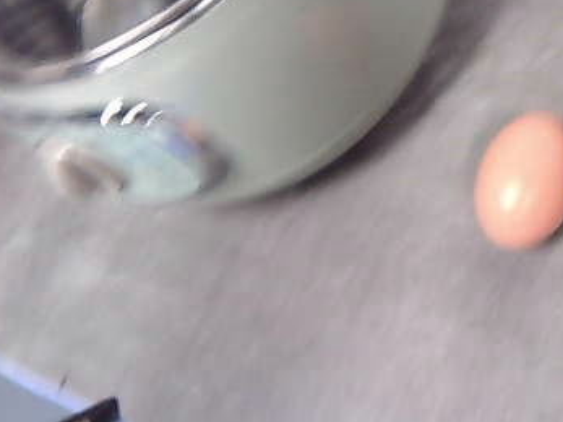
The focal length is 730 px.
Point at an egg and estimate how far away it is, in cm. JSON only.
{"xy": [531, 180], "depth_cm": 30.6}
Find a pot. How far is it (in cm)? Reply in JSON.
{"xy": [210, 70], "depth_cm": 28.8}
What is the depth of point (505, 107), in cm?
36.4
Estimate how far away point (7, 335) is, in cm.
45.2
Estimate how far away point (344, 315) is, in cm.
36.4
